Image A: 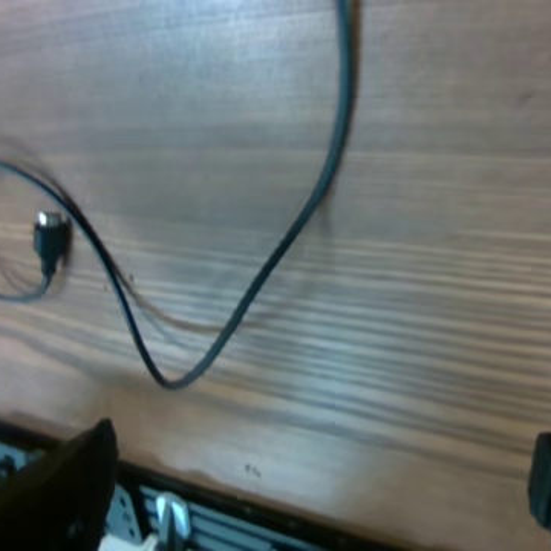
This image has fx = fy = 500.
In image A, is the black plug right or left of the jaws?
left
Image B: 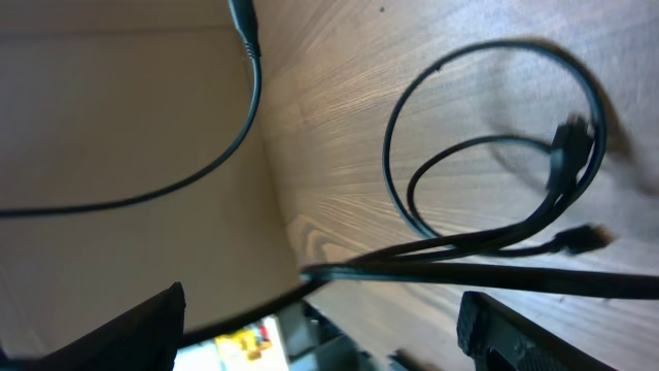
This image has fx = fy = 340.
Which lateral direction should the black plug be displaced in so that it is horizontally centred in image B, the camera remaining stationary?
left
